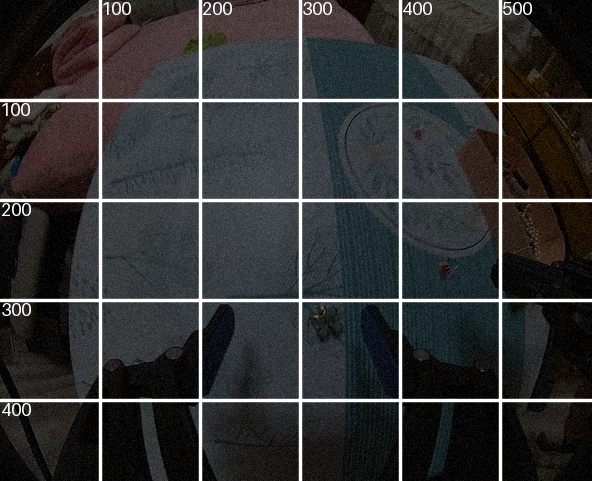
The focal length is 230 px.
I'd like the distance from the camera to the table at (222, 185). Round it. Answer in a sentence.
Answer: The distance between the lens and the table at (222, 185) is 19 cm.
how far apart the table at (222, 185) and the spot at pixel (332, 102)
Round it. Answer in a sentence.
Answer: As the crow flies, the table at (222, 185) to the spot at pixel (332, 102) is 16 cm.
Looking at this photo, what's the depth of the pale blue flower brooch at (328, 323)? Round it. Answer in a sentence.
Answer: The distance from the camera to the pale blue flower brooch at (328, 323) is 16 cm.
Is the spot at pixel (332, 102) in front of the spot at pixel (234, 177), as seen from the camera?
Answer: No.
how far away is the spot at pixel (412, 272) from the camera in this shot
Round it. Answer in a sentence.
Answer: The depth at the spot at pixel (412, 272) is 17 cm.
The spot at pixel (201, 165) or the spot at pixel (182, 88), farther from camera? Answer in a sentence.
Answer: Comparing the spot at pixel (201, 165) with the spot at pixel (182, 88), the object at greater depth is the spot at pixel (182, 88).
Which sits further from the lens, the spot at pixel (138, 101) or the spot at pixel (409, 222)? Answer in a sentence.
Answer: Of the spot at pixel (409, 222) and the spot at pixel (138, 101), the one with the larger depth is the spot at pixel (138, 101).
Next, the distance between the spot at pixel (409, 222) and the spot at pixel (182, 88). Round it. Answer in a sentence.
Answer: The distance of the spot at pixel (409, 222) from the spot at pixel (182, 88) is about 34 cm.
